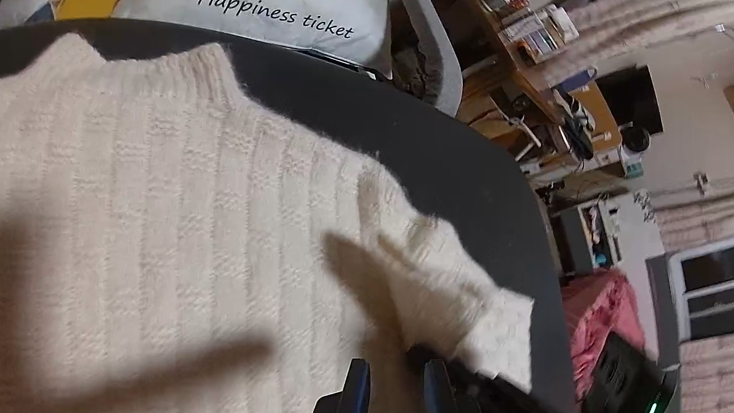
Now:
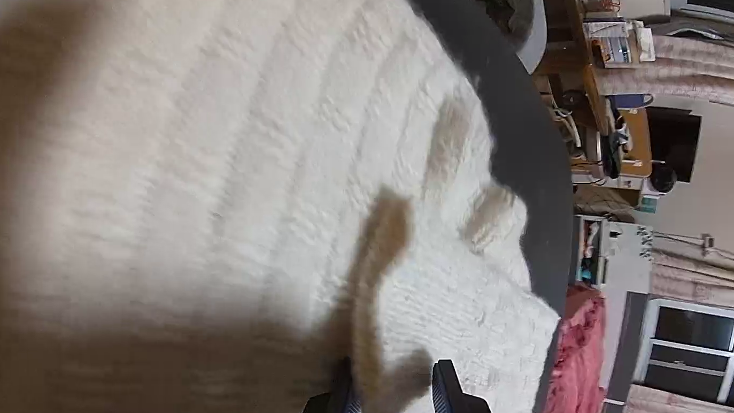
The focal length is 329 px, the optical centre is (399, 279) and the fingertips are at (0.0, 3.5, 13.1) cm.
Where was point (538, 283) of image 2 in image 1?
[498, 277]
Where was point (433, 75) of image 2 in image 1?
[344, 167]
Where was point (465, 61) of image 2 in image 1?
[364, 147]
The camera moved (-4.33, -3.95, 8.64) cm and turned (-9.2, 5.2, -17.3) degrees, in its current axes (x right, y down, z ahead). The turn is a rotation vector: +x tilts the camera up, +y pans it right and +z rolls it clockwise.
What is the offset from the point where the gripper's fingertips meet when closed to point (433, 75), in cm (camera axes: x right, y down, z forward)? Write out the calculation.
In image 1: (344, 167)
Lens distortion: too large to triangulate
Depth ~ 12.2 cm
Right of the camera ~ 1.5 cm
Down from the camera ~ -8.8 cm
Offset = (right, down, depth) - fingertips = (1.5, -8.8, 12.2) - (0.0, 3.5, 13.1) = (1.5, -12.3, -0.9) cm
Between the fingers? no
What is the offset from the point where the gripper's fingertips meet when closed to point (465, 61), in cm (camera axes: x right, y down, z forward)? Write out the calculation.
In image 1: (364, 147)
Lens distortion: too large to triangulate
Depth ~ 16.7 cm
Right of the camera ~ 4.0 cm
Down from the camera ~ -13.4 cm
Offset = (right, down, depth) - fingertips = (4.0, -13.4, 16.7) - (0.0, 3.5, 13.1) = (4.0, -16.9, 3.6) cm
Between the fingers? no
